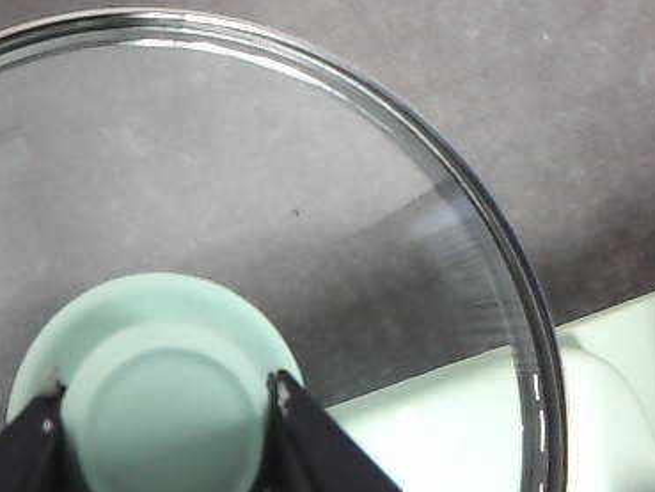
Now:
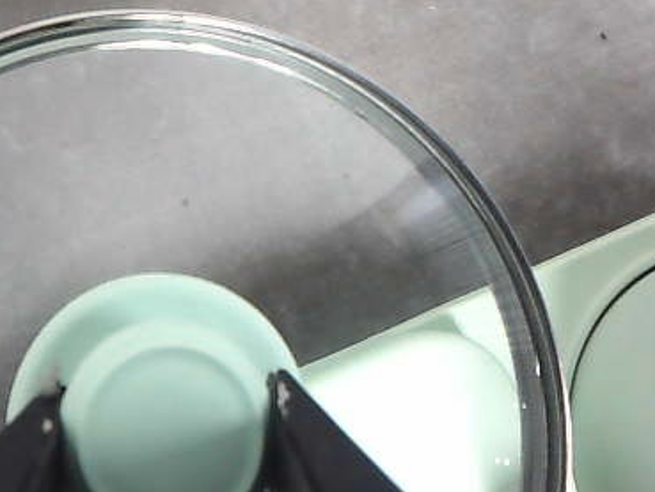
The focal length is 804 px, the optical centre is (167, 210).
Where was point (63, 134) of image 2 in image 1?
[182, 139]
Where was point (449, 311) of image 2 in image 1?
[574, 330]
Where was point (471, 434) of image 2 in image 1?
[597, 450]
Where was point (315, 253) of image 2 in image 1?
[422, 269]
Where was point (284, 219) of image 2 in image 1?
[393, 234]
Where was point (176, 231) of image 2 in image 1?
[287, 239]
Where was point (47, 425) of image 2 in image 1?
on the gripper
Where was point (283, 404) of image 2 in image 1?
on the gripper
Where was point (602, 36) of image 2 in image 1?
out of view
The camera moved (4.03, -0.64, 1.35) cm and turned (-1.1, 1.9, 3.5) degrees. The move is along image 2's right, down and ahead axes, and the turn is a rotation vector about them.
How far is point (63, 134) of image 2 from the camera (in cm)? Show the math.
Same point in image 1: (182, 139)
Lens distortion: small
Corrected for the turn = (182, 139) rotated by (1.1, -1.9, -3.5) degrees = (151, 123)
Parallax in x = 151 − 63 = 88 px
Pixels from centre = 151 − 167 = -16 px
Depth = (focal length × move right − pixels from centre × move ahead) / parallax = (804 × 4.03 − (-16) × 1.35) / 88 = (3240.12 − (-21.6)) / 88 = 3261.72 / 88 = 37.1 cm
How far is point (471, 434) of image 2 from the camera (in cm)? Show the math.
Same point in image 1: (597, 450)
Lens distortion: small
Corrected for the turn = (597, 450) rotated by (1.1, -1.9, -3.5) degrees = (574, 404)
Parallax in x = 574 − 471 = 103 px
Pixels from centre = 574 − 167 = 407 px
Depth = (focal length × move right − pixels from centre × move ahead) / parallax = (804 × 4.03 − 407 × 1.35) / 103 = (3240.12 − 549.45) / 103 = 2690.67 / 103 = 26.1 cm
